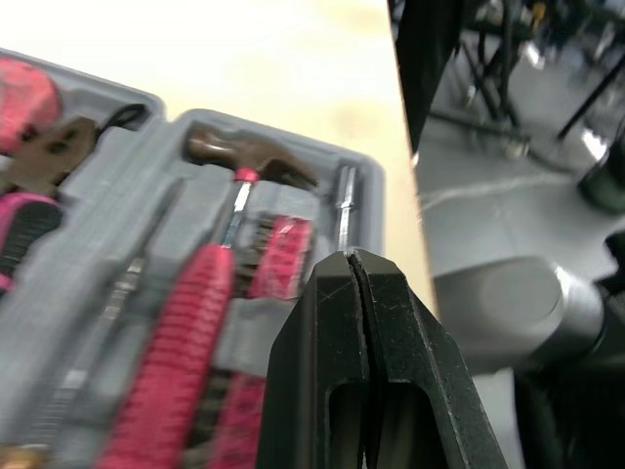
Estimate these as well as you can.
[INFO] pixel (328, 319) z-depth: 6.5 cm
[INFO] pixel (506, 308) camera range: 30.6 cm
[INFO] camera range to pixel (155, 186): 17.6 cm
